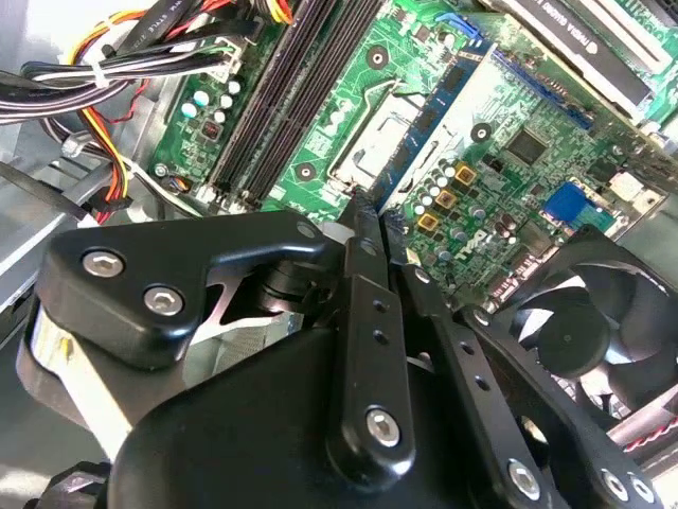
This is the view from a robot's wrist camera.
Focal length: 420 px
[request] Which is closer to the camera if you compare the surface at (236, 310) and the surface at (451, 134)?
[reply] From the camera's viewpoint, the closer of the surface at (236, 310) and the surface at (451, 134) is the surface at (236, 310).
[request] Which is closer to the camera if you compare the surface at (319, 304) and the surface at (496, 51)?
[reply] From the camera's viewpoint, the closer of the surface at (319, 304) and the surface at (496, 51) is the surface at (319, 304).
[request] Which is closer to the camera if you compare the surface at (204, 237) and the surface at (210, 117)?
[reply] From the camera's viewpoint, the closer of the surface at (204, 237) and the surface at (210, 117) is the surface at (204, 237).
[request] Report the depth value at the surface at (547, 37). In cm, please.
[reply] The z-distance from the camera to the surface at (547, 37) is 15.5 cm.
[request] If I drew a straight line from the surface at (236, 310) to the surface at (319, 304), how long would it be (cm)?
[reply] In the real scene, the surface at (236, 310) and the surface at (319, 304) are separated by 2.1 cm, point to point.
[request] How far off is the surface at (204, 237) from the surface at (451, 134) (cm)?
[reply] A string stretched from the surface at (451, 134) to the surface at (204, 237) would measure 19.1 cm.
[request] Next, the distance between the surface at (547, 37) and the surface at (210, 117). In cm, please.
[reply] As the crow flies, the surface at (547, 37) to the surface at (210, 117) is 16.3 cm.
